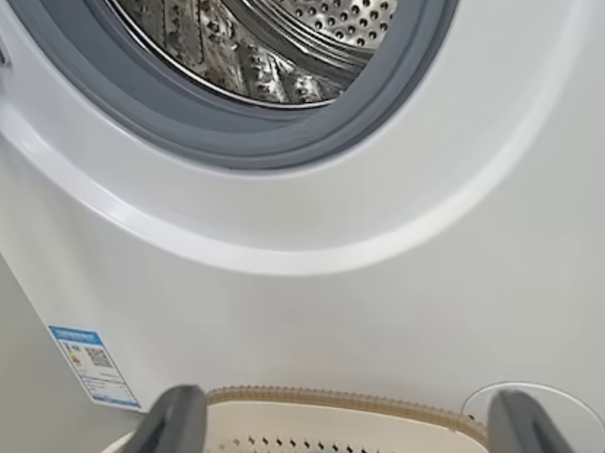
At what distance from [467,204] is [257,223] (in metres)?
0.16

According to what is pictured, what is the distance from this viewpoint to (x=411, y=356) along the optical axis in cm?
50.7

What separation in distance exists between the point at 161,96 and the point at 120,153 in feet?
0.18

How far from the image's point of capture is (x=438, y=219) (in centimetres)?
43.6

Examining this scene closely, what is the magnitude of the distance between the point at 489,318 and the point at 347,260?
10.1cm

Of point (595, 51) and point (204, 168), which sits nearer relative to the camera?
point (595, 51)

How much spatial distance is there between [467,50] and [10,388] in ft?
2.15

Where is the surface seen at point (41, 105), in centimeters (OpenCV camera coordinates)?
(-18.7, -8.6, 52.9)

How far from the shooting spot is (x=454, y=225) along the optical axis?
426 millimetres

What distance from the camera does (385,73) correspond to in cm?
40.1

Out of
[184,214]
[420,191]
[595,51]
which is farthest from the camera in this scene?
[184,214]

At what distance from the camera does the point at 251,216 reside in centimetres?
51.4

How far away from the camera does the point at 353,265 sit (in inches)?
18.92

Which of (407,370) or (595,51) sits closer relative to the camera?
(595,51)

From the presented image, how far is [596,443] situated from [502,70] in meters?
0.27

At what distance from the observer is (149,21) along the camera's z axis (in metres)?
0.55

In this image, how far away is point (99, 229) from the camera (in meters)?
0.56

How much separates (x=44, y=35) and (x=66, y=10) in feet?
0.07

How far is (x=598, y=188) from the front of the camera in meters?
0.37

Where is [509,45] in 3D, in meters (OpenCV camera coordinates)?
(0.104, -0.091, 0.369)

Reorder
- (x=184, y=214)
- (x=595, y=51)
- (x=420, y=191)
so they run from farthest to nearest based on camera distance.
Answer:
(x=184, y=214), (x=420, y=191), (x=595, y=51)

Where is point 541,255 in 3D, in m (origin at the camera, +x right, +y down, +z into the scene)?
(0.137, 0.017, 0.412)
